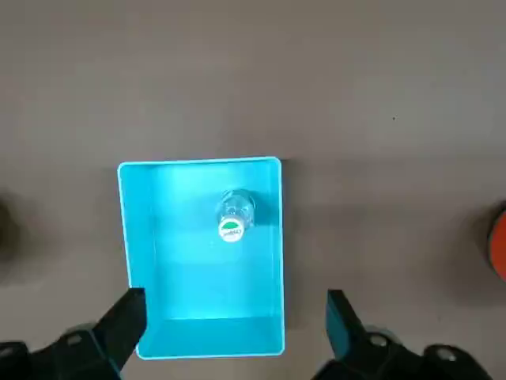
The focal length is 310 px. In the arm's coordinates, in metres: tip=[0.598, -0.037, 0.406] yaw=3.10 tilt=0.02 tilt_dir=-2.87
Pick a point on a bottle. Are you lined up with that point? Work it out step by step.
Bottle: at (236, 209)
Going straight down, the gripper lands at: (248, 197)
Error right in the image ≈ -0.017 m
Error up in the image ≈ -0.007 m
Image right, in the arm's axes = (cos(yaw), sin(yaw)) = (cos(3.10), sin(3.10)) = (-0.999, 0.042)
Image up, in the arm's axes = (-sin(yaw), cos(yaw)) = (-0.042, -0.999)
Move = error right * image right + error up * image up = -0.017 * (-0.999, 0.042) + (-0.007) * (-0.042, -0.999) = (0.017, 0.006) m
New position = tip + move = (0.598, -0.037) + (0.017, 0.006) = (0.615, -0.031) m
Distance to move = sqrt(0.017^2 + 0.006^2) = 0.018 m
Lined up (within 0.02 m)? 0.018 < 0.02, so yes
